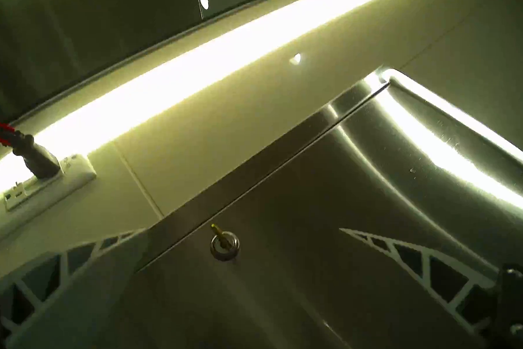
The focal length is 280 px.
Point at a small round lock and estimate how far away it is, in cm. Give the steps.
Position in the image: (225, 244)
Edge pixels: (224, 261), (225, 231)
Apparent span = √((225 - 224)² + (261 - 231)²) = 30 px
Actual span ≈ 2.2 cm
Distance = focal length × actual span / apparent span = 280 × 2.2 / 30 = 20.5 cm
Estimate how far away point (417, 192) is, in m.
0.23
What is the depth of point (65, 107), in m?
0.28
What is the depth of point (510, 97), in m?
0.31
